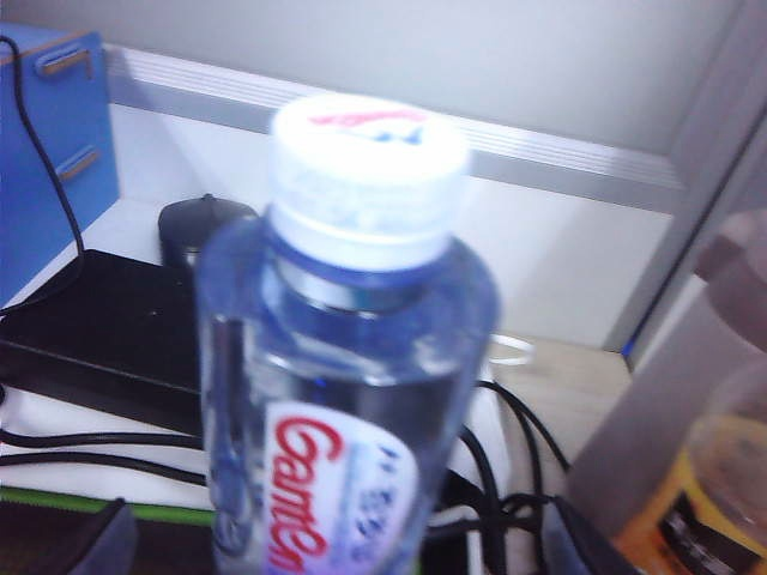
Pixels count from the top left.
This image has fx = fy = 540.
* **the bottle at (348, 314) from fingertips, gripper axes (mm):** right: 2, up: 31, forward: 11
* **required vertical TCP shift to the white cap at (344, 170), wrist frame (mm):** up: 56
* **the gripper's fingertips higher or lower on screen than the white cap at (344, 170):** lower
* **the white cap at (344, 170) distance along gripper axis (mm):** 11
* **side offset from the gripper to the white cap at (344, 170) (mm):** right: 2
